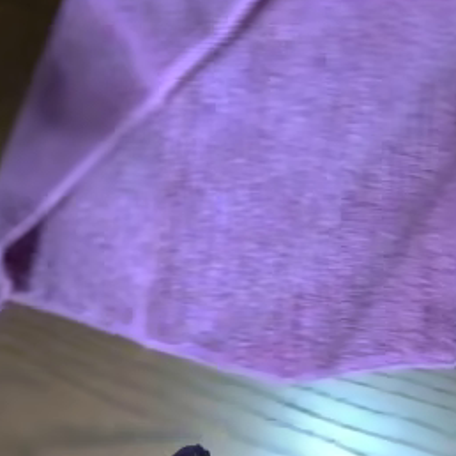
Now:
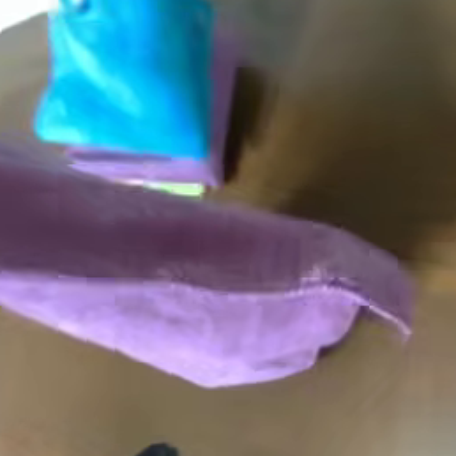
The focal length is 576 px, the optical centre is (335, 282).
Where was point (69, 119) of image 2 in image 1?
out of view
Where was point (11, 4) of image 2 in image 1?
out of view
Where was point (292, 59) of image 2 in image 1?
out of view
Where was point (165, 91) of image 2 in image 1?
out of view
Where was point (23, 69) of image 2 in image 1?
out of view
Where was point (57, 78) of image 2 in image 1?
out of view
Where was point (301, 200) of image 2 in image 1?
out of view
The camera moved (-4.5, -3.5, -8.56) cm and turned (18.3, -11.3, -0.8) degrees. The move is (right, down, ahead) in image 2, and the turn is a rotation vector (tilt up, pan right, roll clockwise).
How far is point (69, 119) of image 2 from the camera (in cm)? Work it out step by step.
Match in image 1: out of view, so can't triangulate
Depth ≈ 43.3 cm
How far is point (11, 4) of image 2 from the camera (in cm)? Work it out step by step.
Match in image 1: out of view, so can't triangulate
Depth ≈ 77.9 cm
